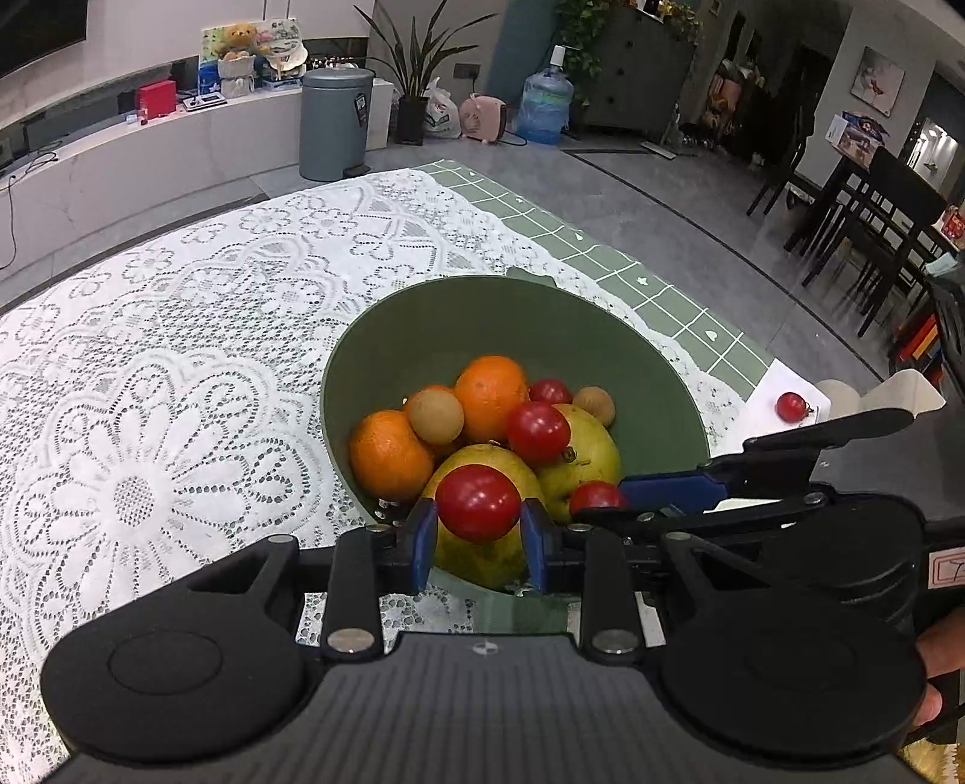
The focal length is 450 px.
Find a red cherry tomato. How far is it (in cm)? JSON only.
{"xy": [477, 502], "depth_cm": 14.7}
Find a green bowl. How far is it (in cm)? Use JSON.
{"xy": [417, 338], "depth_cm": 26.3}
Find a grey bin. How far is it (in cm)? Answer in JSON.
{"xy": [336, 96], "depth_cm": 116.9}
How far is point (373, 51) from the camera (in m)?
1.487
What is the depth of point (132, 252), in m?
0.355
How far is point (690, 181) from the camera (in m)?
2.437
